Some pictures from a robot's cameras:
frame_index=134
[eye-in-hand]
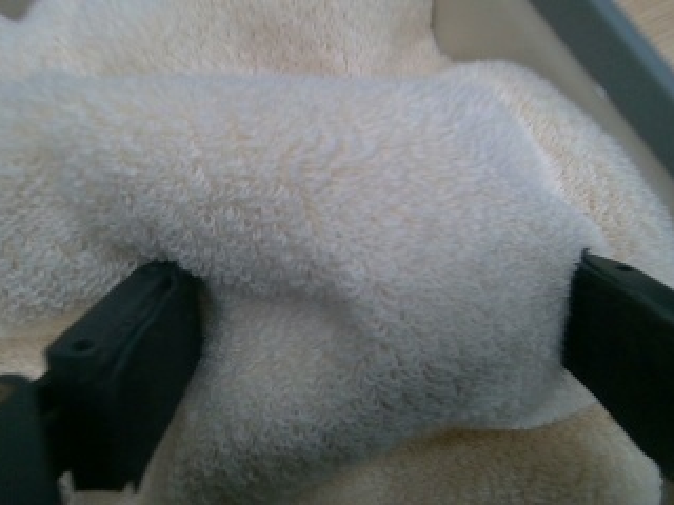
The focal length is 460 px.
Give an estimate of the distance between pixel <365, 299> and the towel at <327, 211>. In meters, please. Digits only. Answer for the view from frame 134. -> 0.017
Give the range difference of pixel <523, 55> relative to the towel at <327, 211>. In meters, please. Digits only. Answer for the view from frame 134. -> 0.023
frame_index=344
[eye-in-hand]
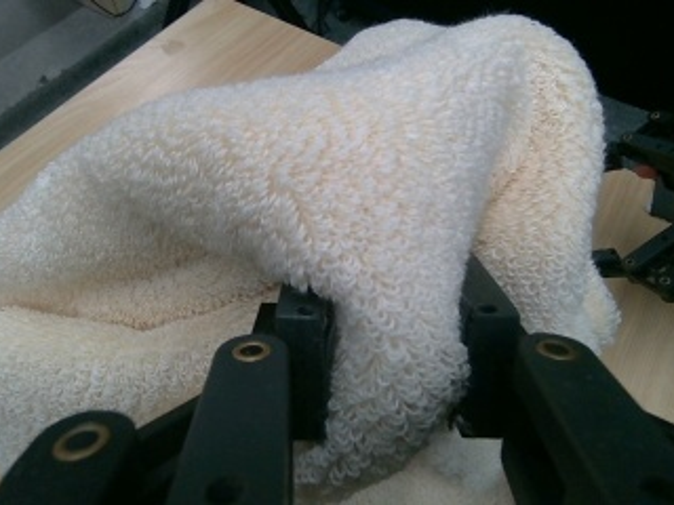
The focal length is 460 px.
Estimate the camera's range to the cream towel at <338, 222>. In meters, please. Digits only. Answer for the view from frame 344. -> 0.078
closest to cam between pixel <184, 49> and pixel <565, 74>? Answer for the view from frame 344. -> pixel <565, 74>
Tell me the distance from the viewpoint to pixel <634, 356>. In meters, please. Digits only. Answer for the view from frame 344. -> 0.334
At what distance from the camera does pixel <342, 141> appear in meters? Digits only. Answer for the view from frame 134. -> 0.084
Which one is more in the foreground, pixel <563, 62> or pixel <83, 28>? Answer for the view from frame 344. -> pixel <563, 62>
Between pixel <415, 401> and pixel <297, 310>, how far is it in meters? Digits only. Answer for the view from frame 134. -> 0.027
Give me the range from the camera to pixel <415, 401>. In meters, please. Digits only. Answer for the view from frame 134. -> 0.082
